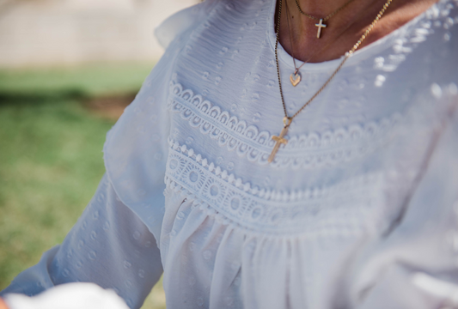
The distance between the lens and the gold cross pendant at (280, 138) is 54.7 centimetres.
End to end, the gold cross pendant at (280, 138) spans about 4.9 centimetres.
